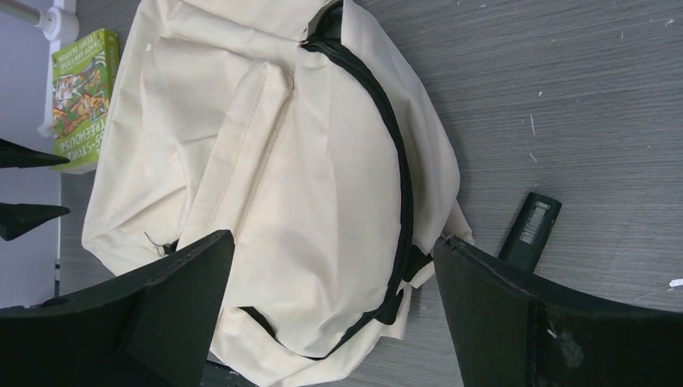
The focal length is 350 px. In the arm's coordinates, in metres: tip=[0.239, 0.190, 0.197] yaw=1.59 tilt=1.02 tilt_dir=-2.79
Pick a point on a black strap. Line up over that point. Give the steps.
Black strap: at (418, 260)
Spot straight below the gripper: (381, 235)
Gap right in the image ~ 0.006 m
Gap up in the image ~ -0.020 m
Image right, in the arm's axes = (cos(yaw), sin(yaw)) = (cos(1.59), sin(1.59)) = (-0.019, 1.000)
Image up, in the arm's axes = (-sin(yaw), cos(yaw)) = (-1.000, -0.019)
Move = gap right * image right + gap up * image up = 0.006 * (-0.019, 1.000) + (-0.020) * (-1.000, -0.019) = (0.020, 0.006) m
Goal = tip + move = (0.239, 0.190) + (0.020, 0.006) = (0.259, 0.196) m
Distance to move = sqrt(0.020**2 + 0.006**2) = 0.021 m
Already lined up (within 0.02 m)? 0.021 >= 0.02, so no
